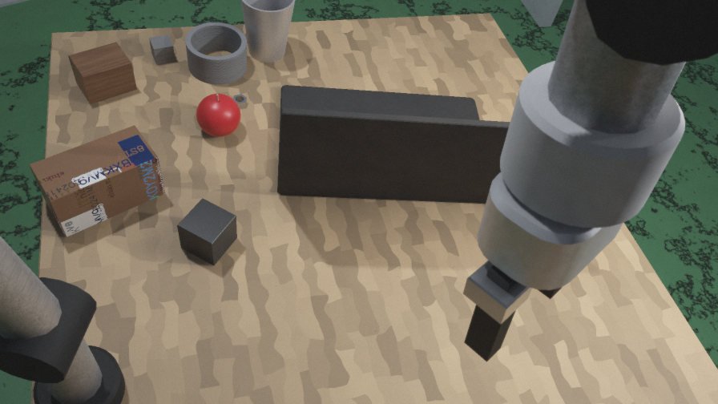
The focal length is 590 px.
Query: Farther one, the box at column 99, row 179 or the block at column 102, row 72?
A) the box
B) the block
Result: B)
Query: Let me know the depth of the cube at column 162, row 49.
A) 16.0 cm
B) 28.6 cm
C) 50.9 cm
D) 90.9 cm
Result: D)
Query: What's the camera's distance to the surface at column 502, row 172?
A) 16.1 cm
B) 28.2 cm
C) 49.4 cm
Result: B)
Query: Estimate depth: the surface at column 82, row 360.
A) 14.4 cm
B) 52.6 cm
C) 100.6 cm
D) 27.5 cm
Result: B)
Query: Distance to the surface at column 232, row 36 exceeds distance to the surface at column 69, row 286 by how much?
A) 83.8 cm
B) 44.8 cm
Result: B)
